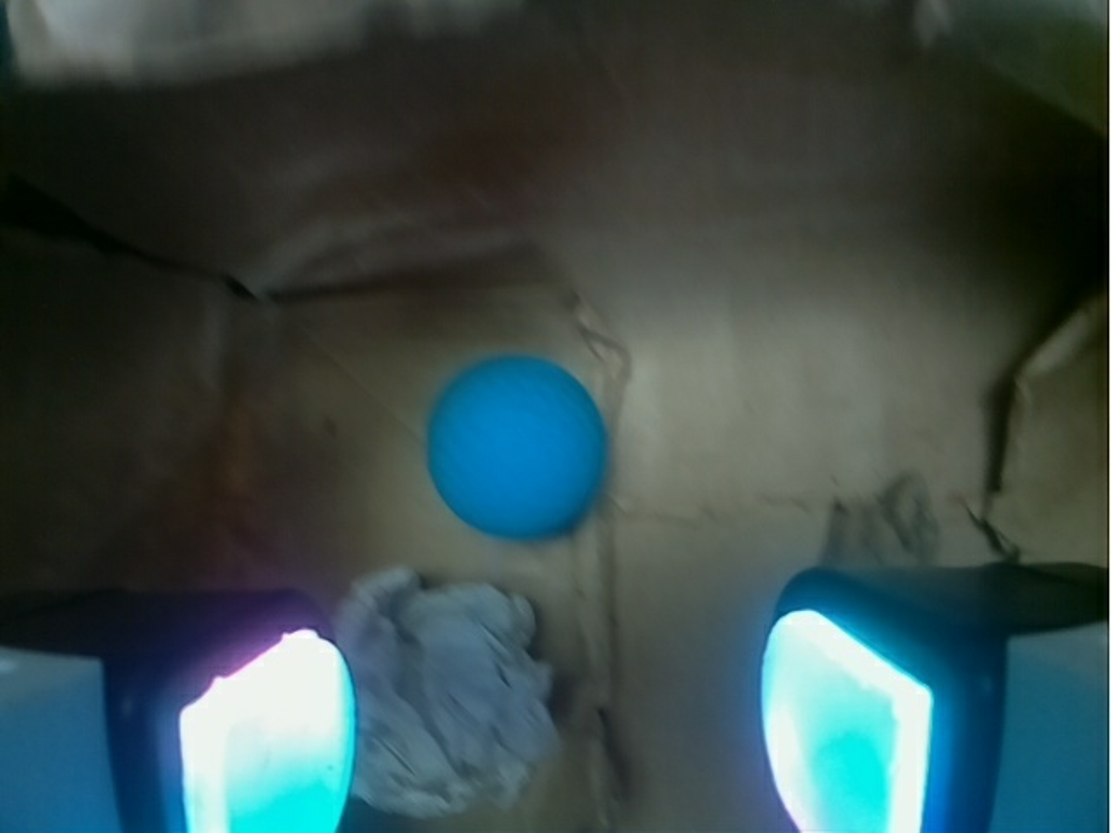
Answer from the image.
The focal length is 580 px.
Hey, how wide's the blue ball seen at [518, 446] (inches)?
roughly 1.6 inches

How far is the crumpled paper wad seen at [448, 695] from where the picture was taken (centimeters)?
Close to 11.5 centimeters.

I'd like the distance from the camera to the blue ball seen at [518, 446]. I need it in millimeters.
It's about 122 millimeters away.

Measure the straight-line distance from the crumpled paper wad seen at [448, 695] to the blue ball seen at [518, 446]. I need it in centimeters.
About 5.3 centimeters apart.

